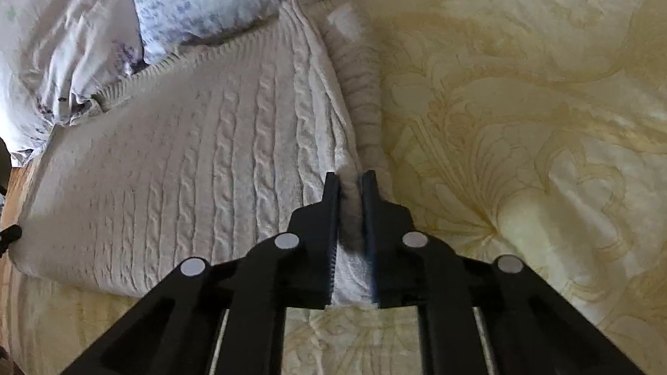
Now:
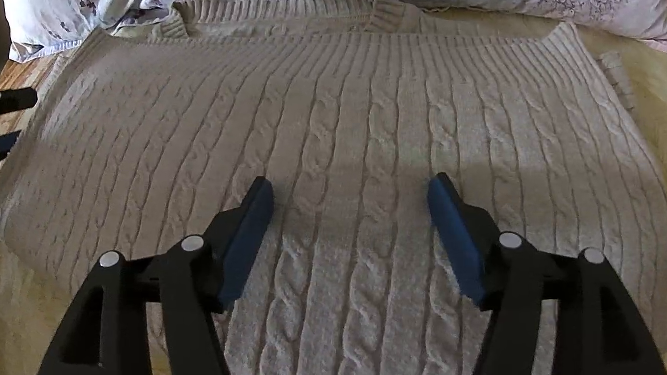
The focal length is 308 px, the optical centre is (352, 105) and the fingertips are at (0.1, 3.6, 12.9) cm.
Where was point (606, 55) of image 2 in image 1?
[336, 11]
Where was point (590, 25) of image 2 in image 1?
out of view
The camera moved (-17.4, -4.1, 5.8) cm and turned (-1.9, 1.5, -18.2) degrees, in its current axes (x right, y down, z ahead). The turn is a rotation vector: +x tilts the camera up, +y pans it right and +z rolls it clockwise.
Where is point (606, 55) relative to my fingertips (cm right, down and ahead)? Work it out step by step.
Match in image 1: (336, 11)
Lens distortion: too large to triangulate
Depth ≈ 16.4 cm
Right of the camera ≈ 18.4 cm
Down from the camera ≈ -3.6 cm
Offset = (right, down, depth) - fingertips = (18.4, -3.6, 16.4) - (0.1, 3.6, 12.9) = (18.3, -7.2, 3.5) cm
Between the fingers? no
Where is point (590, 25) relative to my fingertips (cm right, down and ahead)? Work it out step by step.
Match in image 1: out of view, so can't triangulate
Depth ≈ 20.7 cm
Right of the camera ≈ 21.2 cm
Down from the camera ≈ -7.1 cm
Offset = (right, down, depth) - fingertips = (21.2, -7.1, 20.7) - (0.1, 3.6, 12.9) = (21.1, -10.7, 7.8) cm
Between the fingers? no
